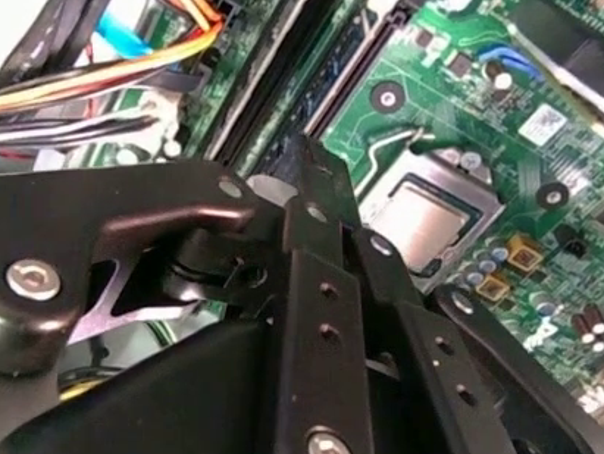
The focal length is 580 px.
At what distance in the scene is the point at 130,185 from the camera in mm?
102

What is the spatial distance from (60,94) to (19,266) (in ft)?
0.29

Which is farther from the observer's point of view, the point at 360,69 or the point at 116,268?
the point at 360,69

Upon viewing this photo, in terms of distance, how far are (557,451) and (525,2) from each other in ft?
0.37

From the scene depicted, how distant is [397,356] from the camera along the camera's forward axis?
0.10 metres

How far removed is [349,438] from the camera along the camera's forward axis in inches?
2.76

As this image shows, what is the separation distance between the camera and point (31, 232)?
0.263 ft

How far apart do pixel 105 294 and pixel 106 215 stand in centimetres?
1.5

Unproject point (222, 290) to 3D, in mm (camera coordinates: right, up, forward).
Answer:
(-16, -12, 115)

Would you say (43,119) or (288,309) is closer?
(288,309)

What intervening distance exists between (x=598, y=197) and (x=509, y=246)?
36 millimetres

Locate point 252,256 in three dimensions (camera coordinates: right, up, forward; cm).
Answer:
(-1.0, -0.6, 11.6)

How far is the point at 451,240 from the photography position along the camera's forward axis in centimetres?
22.9

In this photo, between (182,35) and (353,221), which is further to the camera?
(182,35)

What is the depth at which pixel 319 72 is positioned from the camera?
0.624 feet

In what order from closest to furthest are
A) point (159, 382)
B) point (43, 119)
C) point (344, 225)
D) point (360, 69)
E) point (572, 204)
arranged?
1. point (159, 382)
2. point (344, 225)
3. point (43, 119)
4. point (360, 69)
5. point (572, 204)

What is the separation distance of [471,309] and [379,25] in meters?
0.10

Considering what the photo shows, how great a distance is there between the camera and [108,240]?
0.299 ft

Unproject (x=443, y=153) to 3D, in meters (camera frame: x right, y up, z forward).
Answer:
(0.050, 0.026, 0.210)

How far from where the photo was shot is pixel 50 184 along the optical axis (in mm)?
91

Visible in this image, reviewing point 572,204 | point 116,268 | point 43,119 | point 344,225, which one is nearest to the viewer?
point 116,268

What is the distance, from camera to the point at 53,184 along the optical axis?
3.60 inches

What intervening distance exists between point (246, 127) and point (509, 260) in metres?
0.12
